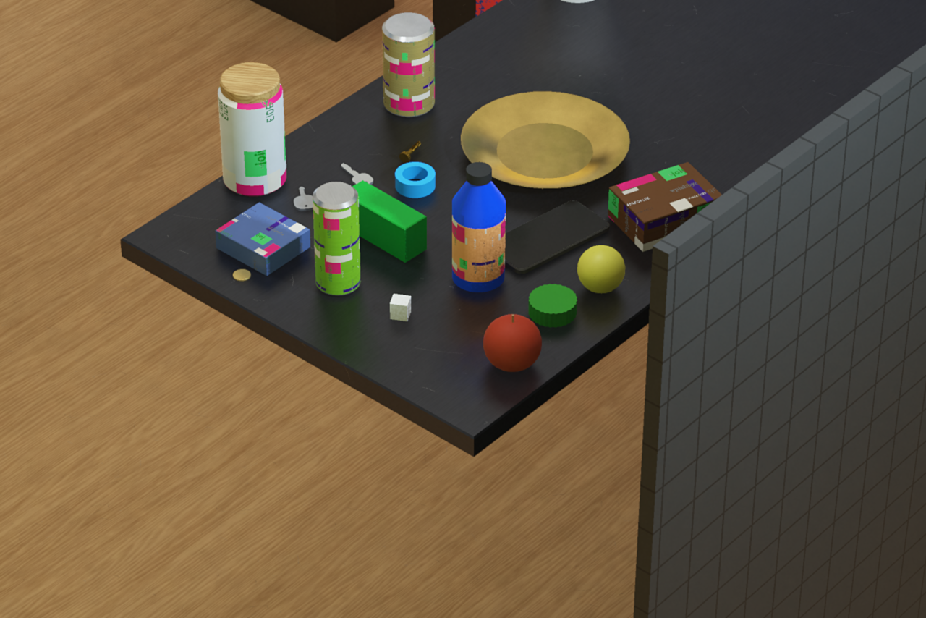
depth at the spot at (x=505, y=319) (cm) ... 331
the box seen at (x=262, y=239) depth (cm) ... 348
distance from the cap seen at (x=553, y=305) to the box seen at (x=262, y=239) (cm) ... 36
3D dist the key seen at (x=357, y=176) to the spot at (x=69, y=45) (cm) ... 198
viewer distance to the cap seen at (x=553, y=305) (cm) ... 340
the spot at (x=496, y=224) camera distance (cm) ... 340
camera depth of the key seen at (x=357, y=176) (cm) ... 363
